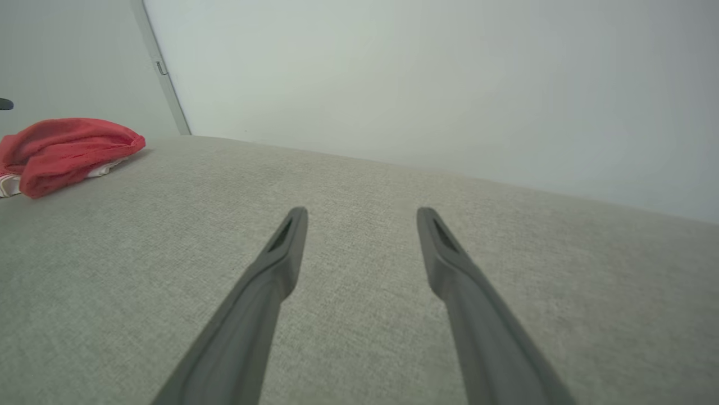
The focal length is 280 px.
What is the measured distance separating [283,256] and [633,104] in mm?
494

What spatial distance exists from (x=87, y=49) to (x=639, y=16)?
104.7 cm

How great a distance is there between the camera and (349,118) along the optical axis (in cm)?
56.9

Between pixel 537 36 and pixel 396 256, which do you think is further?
pixel 537 36

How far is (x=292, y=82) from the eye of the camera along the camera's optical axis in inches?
23.49

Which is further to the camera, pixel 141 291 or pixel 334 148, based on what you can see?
pixel 334 148

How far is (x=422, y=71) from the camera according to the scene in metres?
0.46

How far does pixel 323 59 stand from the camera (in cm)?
53.6

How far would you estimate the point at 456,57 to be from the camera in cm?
42.4

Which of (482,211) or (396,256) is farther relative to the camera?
(482,211)

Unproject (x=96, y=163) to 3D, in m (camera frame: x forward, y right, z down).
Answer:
(0.347, -0.344, -0.047)

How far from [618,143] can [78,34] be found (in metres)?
1.09

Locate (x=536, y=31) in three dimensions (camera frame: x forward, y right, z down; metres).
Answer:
(0.362, 0.243, -0.230)

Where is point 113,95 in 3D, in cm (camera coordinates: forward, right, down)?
(69.0, -64.0, -27.2)

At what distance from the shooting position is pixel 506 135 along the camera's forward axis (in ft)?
1.45

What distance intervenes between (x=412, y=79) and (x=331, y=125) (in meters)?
0.20

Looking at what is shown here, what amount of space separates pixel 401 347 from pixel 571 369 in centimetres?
7.9

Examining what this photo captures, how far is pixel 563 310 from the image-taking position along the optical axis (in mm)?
150

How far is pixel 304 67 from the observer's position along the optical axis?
1.848ft

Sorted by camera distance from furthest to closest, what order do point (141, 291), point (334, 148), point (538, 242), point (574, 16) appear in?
1. point (334, 148)
2. point (574, 16)
3. point (538, 242)
4. point (141, 291)

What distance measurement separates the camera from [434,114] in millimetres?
482

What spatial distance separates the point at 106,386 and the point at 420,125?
0.50 metres

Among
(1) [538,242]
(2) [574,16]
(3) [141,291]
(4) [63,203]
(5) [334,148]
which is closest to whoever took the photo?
(3) [141,291]
